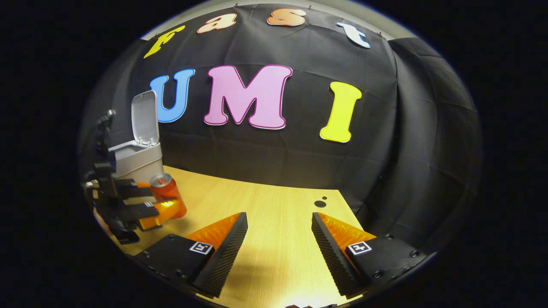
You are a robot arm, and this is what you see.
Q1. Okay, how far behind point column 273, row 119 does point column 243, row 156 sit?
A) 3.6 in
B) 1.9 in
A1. A

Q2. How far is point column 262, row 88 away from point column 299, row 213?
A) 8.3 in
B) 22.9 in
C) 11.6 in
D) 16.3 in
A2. B

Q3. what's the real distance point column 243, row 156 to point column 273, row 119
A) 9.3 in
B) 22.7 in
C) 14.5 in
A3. A

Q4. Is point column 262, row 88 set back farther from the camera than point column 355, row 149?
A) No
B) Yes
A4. A

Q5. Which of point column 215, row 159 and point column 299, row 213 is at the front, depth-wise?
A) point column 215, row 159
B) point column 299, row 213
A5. B

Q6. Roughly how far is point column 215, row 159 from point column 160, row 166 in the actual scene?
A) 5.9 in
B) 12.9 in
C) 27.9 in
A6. B

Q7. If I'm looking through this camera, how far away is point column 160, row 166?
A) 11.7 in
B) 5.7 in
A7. A

